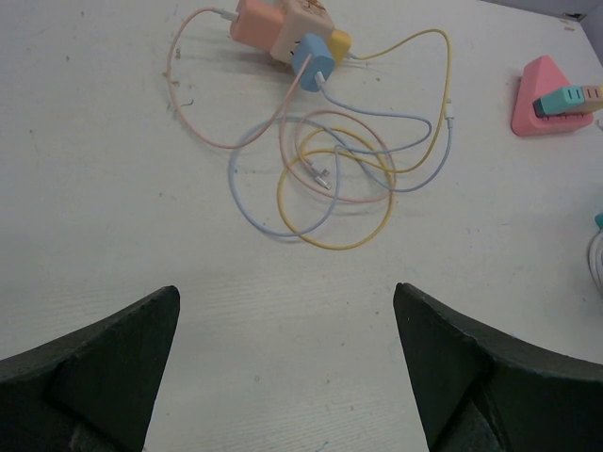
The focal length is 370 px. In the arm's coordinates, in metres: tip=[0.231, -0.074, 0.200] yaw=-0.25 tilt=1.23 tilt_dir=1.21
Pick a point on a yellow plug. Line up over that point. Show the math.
Yellow plug: at (340, 41)
Spot straight below the gripper: (229, 334)
Offset right in the image ≈ 0.100 m
Offset up in the image ≈ 0.333 m
Image right, in the arm's axes = (cos(yaw), sin(yaw)) = (cos(-0.25), sin(-0.25)) = (0.969, -0.247)
Image up, in the arm's axes = (-sin(yaw), cos(yaw)) = (0.247, 0.969)
Move = offset right · image right + offset up · image up = 0.100 · (0.969, -0.247) + 0.333 · (0.247, 0.969) = (0.179, 0.298) m
Target = tip + move = (0.231, -0.074) + (0.179, 0.298) = (0.410, 0.224) m
Distance to move = √(0.179² + 0.298²) = 0.348 m
Lined up to begin with (within 0.02 m)? 0.348 ≥ 0.02, so no
